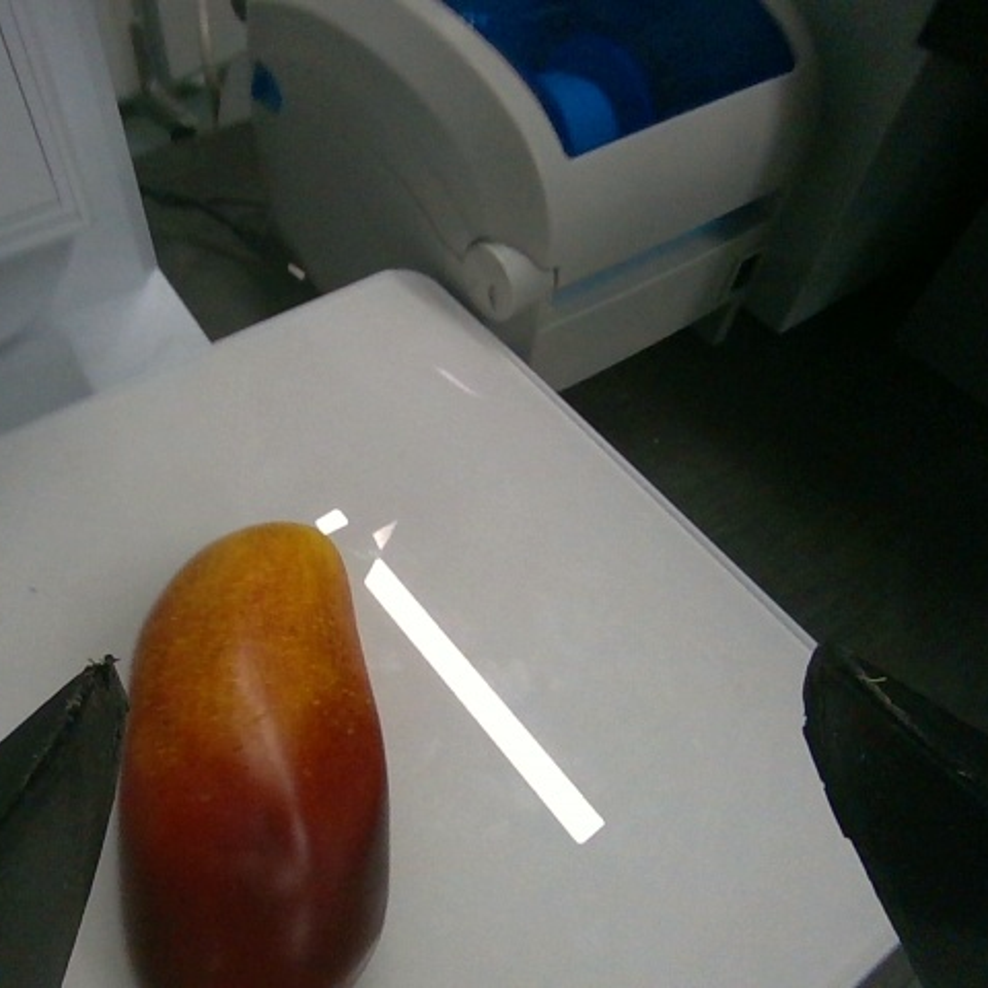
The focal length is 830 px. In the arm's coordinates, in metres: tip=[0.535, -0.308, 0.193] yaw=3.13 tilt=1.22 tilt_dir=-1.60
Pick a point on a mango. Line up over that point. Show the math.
Mango: at (258, 770)
Where the gripper would land: (419, 942)
Error right in the picture ~ -0.033 m
Error up in the picture ~ 0.020 m
Picture right, in the arm's axes = (cos(yaw), sin(yaw)) = (cos(3.13), sin(3.13)) = (-1.000, 0.012)
Picture up, in the arm's axes = (-sin(yaw), cos(yaw)) = (-0.012, -1.000)
Move = error right * picture right + error up * picture up = -0.033 * (-1.000, 0.012) + 0.020 * (-0.012, -1.000) = (0.033, -0.020) m
New position = tip + move = (0.535, -0.308) + (0.033, -0.020) = (0.568, -0.328) m
Distance to move = sqrt(0.033**2 + (-0.020)**2) = 0.039 m
Lined up before moving (within 0.02 m)? 0.039 >= 0.02, so no
